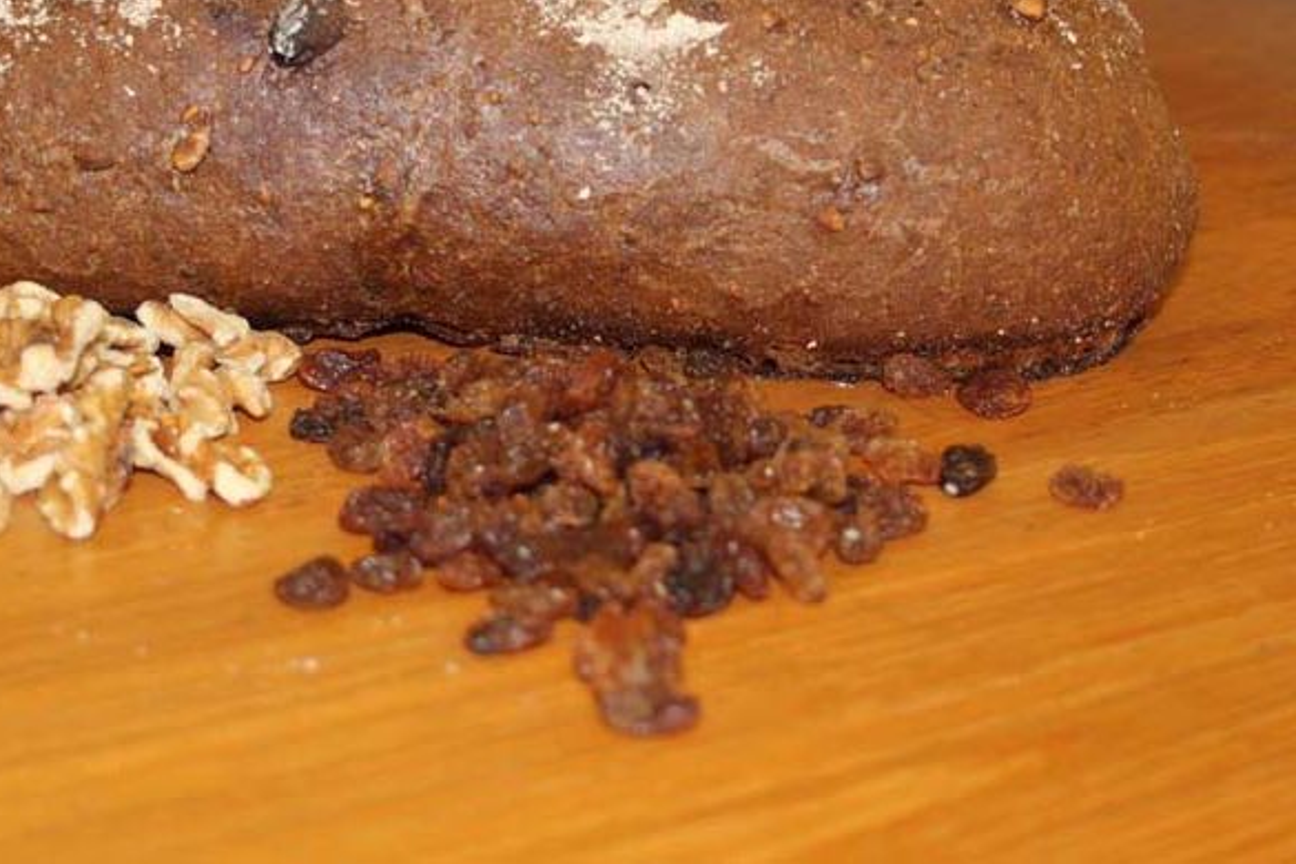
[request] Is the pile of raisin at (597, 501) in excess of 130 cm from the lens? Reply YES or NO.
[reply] NO
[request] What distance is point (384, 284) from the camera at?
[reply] Approx. 65.9 cm
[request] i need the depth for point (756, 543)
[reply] Approx. 58.4 cm
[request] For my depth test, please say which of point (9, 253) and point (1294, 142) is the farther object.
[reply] Point (1294, 142)
